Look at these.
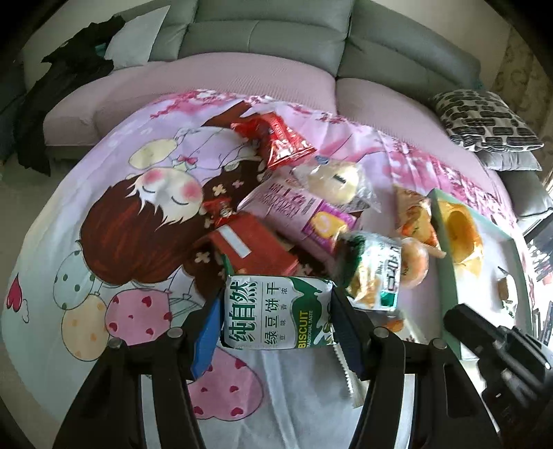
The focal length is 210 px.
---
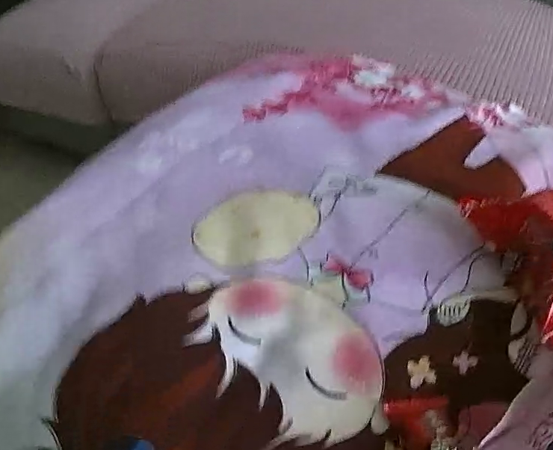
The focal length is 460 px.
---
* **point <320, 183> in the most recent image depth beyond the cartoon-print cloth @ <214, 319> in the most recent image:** 6.2 cm
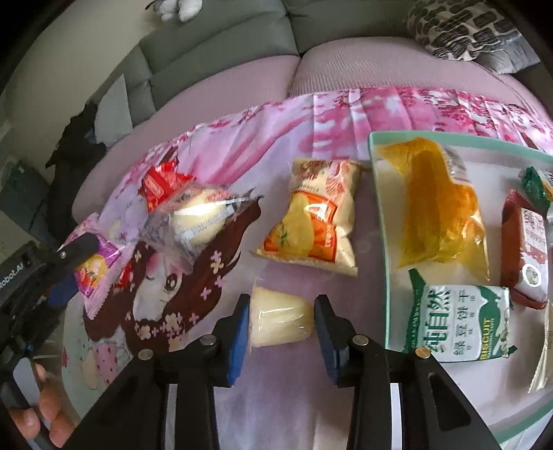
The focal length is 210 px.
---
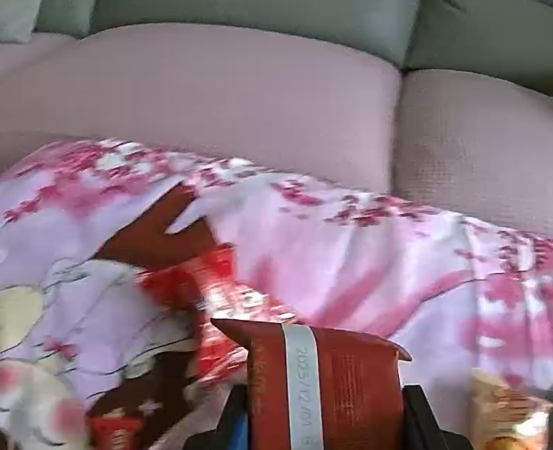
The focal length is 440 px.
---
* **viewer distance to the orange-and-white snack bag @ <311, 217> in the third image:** 11.8 cm
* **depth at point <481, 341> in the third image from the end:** 19.2 cm
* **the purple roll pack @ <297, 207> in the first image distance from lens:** 17.2 cm
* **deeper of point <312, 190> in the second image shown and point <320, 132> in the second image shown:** point <320, 132> in the second image shown
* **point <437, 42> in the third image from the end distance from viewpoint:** 48.6 cm
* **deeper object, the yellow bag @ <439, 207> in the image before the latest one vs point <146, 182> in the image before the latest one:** point <146, 182> in the image before the latest one
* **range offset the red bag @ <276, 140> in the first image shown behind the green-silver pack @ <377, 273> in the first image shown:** 5.7 cm
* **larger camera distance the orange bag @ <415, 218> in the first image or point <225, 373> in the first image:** the orange bag @ <415, 218> in the first image
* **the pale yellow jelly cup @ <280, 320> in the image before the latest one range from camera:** 10.9 cm
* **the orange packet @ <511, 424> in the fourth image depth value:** 19.1 cm
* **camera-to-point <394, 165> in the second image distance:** 27.9 cm
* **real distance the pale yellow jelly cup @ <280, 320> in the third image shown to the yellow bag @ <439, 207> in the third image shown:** 10.6 cm
